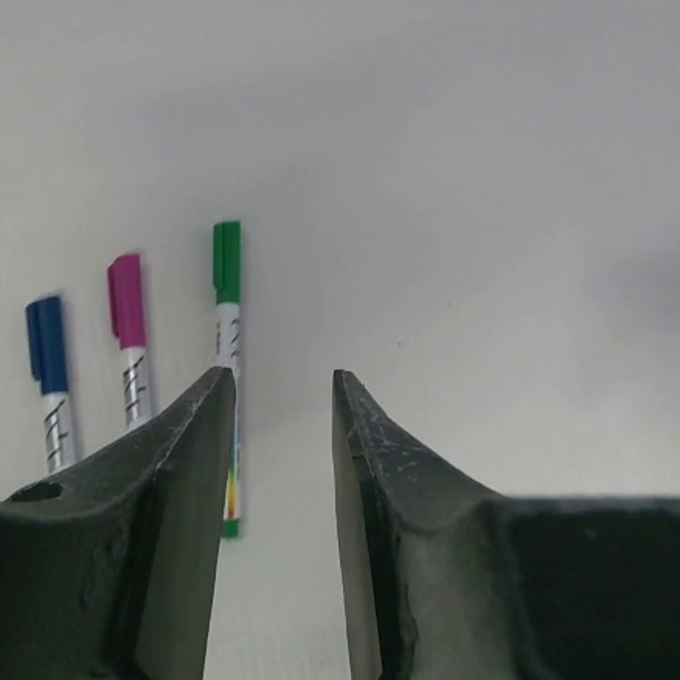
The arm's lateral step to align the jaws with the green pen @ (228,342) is 3.8 cm left.
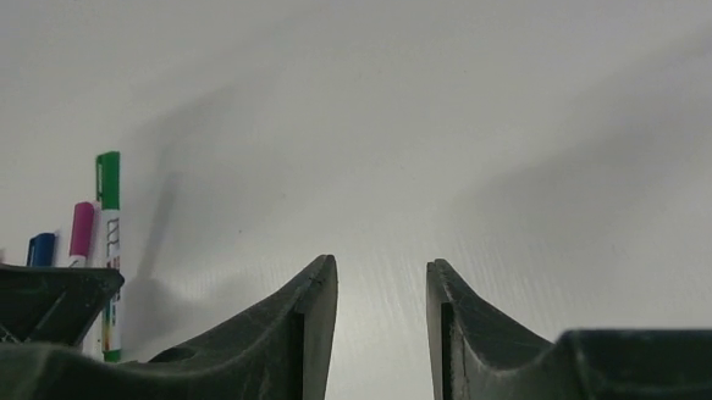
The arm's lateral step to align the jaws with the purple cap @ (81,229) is 23.0 cm left.
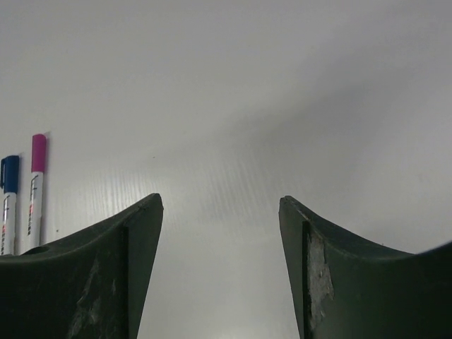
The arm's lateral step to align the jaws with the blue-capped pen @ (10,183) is 22.6 cm left.
